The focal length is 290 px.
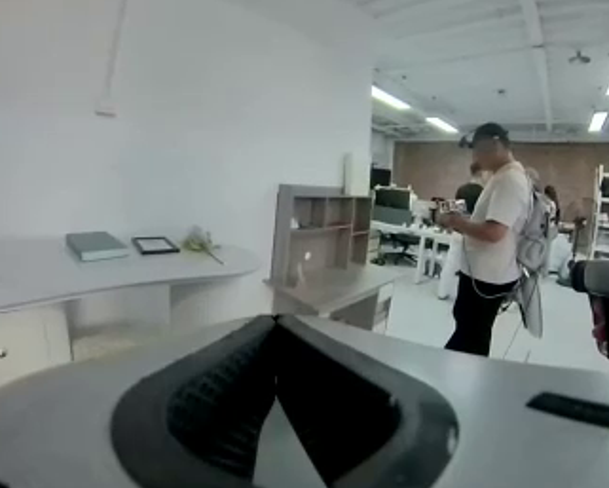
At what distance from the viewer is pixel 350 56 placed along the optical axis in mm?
2029

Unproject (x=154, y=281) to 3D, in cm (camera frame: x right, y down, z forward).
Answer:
(-45.6, 13.2, 82.9)

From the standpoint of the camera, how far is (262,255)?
1.80m

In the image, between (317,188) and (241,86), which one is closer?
(241,86)

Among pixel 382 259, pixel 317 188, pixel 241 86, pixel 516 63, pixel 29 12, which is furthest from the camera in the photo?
pixel 382 259

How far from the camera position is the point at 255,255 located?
3.964ft

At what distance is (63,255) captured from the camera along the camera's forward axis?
2.739ft

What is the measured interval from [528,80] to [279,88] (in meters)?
3.76

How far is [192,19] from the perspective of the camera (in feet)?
3.67

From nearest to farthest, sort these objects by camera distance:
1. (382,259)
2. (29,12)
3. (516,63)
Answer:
1. (29,12)
2. (516,63)
3. (382,259)

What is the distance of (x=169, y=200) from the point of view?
1307mm

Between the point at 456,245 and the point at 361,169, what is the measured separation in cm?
209.1

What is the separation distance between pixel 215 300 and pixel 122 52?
118.6cm

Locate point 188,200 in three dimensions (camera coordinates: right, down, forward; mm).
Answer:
(-591, -209, 1378)

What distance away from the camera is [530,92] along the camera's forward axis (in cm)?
337.2

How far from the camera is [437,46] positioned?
261.0 centimetres

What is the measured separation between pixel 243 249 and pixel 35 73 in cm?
120.0

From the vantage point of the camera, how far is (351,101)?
214.0 centimetres

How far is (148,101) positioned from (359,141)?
5.620 ft

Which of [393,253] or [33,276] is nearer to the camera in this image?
[33,276]

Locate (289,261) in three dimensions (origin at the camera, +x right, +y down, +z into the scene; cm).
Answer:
(-9.4, 10.9, 182.7)

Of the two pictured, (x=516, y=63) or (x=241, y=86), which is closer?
(x=241, y=86)

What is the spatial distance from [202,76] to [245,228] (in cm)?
89.7
